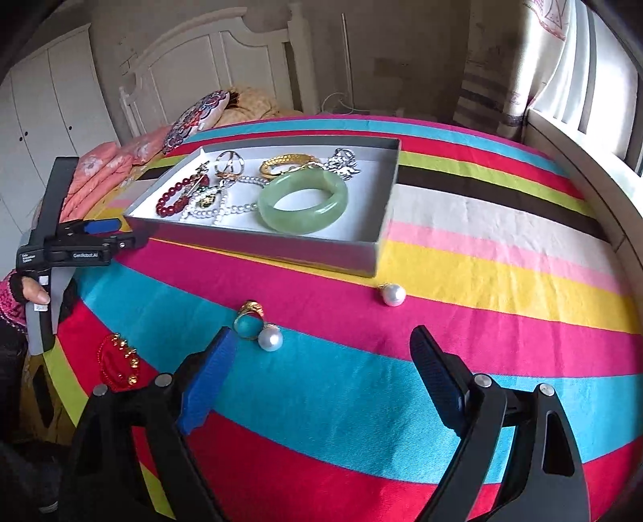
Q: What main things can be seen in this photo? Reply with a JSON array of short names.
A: ["striped cloth", "shallow box", "bangles", "beaded jewellery", "pearls", "ring", "headboard", "pillows", "wardrobe", "curtain", "window", "grippers", "hand"]
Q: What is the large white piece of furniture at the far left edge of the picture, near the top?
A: A white wardrobe
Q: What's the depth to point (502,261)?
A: ~15.7 cm
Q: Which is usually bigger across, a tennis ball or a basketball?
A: A basketball is much bigger across than a tennis ball.
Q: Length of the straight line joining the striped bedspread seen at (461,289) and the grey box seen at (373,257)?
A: ~6.7 cm
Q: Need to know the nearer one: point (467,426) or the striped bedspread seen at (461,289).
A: point (467,426)
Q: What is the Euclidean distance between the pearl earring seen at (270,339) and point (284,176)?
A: ~15.5 cm
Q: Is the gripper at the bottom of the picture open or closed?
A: The gripper is open, with its two jaws apart.
